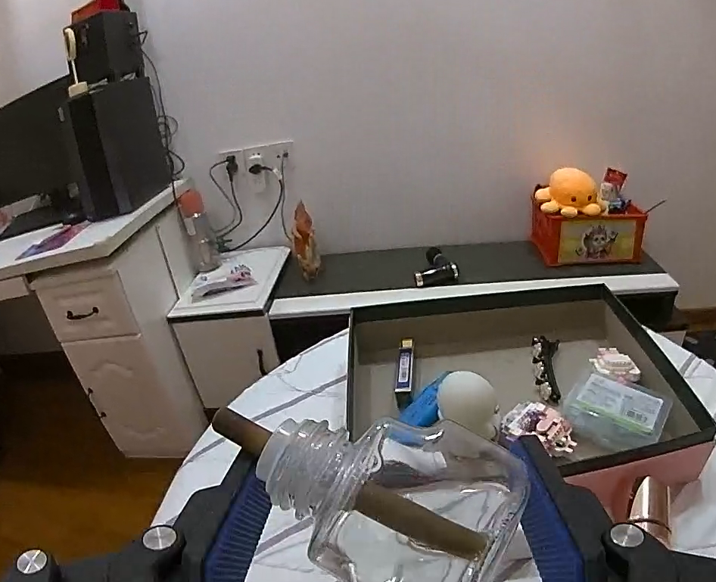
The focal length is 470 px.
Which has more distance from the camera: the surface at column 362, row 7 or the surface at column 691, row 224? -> The surface at column 691, row 224.
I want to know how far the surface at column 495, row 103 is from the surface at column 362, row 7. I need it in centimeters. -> Approximately 48.9 centimetres.
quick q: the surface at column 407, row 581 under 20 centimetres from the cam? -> Yes.
